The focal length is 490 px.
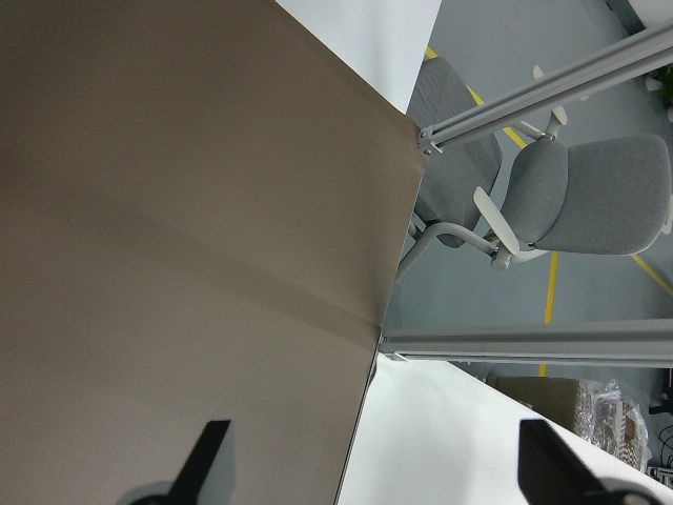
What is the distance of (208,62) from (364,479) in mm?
475

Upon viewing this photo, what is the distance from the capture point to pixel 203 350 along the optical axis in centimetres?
44.1

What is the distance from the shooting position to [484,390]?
70.5 centimetres

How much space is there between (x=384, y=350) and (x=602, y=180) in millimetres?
858

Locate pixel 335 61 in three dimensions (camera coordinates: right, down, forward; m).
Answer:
(-0.002, -0.225, 0.577)

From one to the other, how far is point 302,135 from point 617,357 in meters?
0.369

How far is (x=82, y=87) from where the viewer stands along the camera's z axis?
15.81 inches

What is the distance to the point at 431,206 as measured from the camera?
3.573 feet

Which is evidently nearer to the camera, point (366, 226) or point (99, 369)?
point (99, 369)

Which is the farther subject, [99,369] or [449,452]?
[449,452]

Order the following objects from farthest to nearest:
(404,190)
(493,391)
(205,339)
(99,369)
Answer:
(493,391) → (404,190) → (205,339) → (99,369)

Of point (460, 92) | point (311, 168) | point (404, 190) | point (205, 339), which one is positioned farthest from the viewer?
point (460, 92)

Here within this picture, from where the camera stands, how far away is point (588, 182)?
116.5 cm

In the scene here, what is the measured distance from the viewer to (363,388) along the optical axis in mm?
553

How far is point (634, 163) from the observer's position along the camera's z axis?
43.90 inches

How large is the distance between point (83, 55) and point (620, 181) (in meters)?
1.118

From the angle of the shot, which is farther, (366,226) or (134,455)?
(366,226)

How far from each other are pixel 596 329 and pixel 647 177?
86.4cm

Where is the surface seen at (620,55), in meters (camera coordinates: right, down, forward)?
(0.271, -0.187, 0.464)

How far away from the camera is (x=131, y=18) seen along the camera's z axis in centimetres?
43.2

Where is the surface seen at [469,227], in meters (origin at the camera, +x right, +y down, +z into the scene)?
(0.317, -0.056, 1.171)

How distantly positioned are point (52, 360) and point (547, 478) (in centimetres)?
36.6

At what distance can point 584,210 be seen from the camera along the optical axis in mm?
1141
